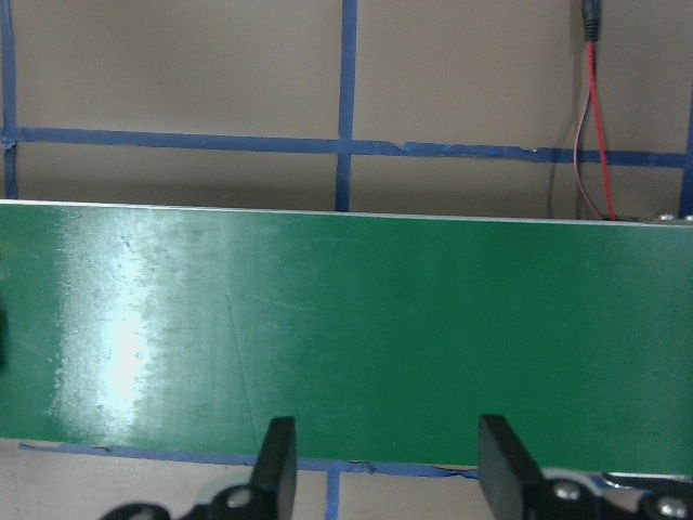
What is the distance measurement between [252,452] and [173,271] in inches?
4.74

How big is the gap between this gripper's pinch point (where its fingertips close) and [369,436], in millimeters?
153

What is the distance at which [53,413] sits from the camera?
31.3 cm

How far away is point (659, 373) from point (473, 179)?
0.165 metres

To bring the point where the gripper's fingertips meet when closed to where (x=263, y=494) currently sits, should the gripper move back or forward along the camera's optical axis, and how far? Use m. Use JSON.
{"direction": "back", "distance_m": 0.048}

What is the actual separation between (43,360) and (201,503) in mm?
169

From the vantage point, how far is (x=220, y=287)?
29.8 centimetres

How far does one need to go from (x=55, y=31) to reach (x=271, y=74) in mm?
156

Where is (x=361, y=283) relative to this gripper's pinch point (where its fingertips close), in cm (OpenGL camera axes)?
(-0.5, 4.4, -13.4)

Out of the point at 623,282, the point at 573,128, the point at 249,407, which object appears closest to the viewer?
the point at 623,282

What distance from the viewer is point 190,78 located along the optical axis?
352 millimetres

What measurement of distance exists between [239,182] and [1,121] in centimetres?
17.9

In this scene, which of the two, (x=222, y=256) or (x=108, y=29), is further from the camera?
(x=108, y=29)

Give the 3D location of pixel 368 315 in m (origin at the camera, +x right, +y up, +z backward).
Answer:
(0.012, -0.033, -0.296)

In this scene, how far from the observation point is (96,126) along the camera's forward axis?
35.9cm

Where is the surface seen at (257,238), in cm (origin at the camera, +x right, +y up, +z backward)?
(-5.3, 1.2, -29.3)

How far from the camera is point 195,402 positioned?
1.010ft

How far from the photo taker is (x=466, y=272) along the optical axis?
0.289 m

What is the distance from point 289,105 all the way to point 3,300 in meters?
0.220

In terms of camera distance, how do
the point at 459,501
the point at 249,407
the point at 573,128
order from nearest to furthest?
the point at 249,407, the point at 573,128, the point at 459,501

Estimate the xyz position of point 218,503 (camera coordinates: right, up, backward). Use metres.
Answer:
(-0.028, -0.052, -0.108)

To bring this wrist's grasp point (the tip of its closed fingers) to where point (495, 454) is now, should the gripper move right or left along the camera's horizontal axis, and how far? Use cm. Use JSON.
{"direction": "right", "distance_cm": 2.7}

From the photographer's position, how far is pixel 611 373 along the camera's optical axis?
293mm

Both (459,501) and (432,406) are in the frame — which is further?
(459,501)

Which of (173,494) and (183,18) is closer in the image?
(183,18)

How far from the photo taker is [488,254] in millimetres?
287

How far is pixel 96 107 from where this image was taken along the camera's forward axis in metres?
0.358
